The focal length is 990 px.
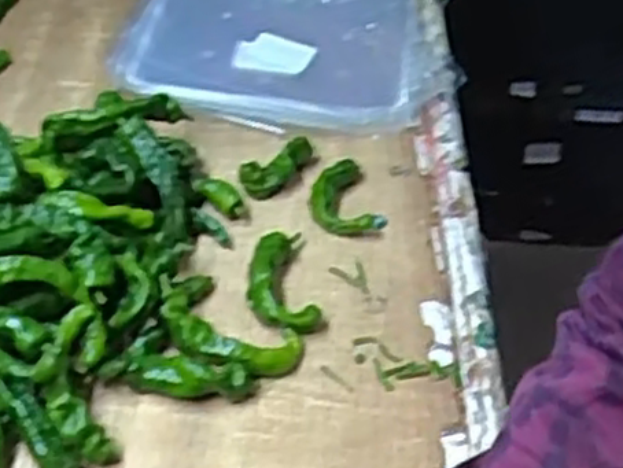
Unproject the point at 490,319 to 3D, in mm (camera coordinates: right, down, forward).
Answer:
(124, 60, 702)

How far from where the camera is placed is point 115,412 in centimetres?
66.5

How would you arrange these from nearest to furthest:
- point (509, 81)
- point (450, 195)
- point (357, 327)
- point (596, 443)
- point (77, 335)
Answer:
point (596, 443) → point (77, 335) → point (357, 327) → point (450, 195) → point (509, 81)

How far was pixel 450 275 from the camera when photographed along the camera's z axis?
74.3 centimetres

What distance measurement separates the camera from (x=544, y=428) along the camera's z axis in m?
0.399

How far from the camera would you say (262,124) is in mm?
920

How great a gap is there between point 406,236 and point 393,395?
17.1cm

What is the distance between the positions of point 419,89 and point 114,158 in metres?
0.306

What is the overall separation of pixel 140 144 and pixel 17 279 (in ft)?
0.606

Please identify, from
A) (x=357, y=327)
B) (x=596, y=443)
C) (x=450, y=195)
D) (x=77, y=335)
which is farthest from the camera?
(x=450, y=195)

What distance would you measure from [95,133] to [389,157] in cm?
25.6

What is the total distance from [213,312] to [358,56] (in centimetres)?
38.1

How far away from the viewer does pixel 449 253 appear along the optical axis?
75.8 cm

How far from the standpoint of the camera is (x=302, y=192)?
846 millimetres

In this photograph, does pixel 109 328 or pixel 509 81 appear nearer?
pixel 109 328

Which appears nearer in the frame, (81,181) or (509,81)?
(81,181)

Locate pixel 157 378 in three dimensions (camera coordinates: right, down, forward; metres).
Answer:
(-0.105, 0.098, 0.667)

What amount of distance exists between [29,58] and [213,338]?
486 millimetres

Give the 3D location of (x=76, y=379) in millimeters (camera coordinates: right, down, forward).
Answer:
(-162, 100, 669)

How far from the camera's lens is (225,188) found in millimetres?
810

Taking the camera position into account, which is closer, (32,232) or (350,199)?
(32,232)

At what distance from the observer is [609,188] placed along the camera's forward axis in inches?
77.33

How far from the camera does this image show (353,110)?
0.933m
